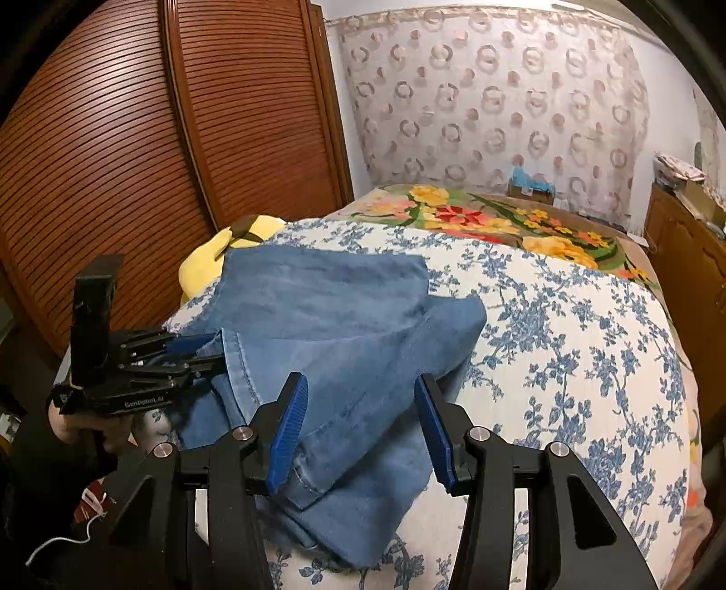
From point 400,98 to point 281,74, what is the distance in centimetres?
113.8

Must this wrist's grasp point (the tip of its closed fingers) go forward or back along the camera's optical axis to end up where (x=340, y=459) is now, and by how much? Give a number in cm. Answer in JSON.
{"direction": "forward", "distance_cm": 3.9}

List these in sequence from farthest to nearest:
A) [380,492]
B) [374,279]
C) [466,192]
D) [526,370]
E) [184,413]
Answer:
[466,192], [374,279], [526,370], [184,413], [380,492]

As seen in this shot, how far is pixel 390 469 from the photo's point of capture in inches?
6.99

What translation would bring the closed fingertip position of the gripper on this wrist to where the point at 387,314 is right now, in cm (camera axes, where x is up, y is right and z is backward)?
(3.3, 2.6, -15.2)

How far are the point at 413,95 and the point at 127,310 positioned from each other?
2.015 meters

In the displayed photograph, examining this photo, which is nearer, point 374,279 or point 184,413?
point 184,413

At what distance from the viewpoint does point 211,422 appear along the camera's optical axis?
19.3 centimetres

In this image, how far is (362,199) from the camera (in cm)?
128.8

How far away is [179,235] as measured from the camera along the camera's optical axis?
2.329 ft

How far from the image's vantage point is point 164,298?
0.709 metres

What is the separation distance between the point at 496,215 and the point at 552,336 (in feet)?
3.188

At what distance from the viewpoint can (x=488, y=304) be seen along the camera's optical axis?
1.025 ft

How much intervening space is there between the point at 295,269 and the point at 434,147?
1857 mm

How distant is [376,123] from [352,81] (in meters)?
0.410

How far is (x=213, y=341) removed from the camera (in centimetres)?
24.8

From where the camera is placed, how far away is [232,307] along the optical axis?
1.052ft

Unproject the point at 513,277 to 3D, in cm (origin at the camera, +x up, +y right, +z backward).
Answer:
(4.5, 20.8, -34.3)

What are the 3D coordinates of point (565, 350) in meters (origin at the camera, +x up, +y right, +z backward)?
(-0.043, 0.217, -0.240)

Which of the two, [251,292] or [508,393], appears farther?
[251,292]

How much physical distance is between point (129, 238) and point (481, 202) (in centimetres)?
136.4

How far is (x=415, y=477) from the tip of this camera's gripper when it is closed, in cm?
10.2

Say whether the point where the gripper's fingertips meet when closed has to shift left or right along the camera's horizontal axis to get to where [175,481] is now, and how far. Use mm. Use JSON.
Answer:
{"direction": "left", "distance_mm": 53}

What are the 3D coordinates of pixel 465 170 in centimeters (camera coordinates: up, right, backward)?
(97.6, 73.9, -171.6)

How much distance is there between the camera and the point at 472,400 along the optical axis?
0.223 meters

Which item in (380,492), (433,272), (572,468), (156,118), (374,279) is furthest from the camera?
(156,118)
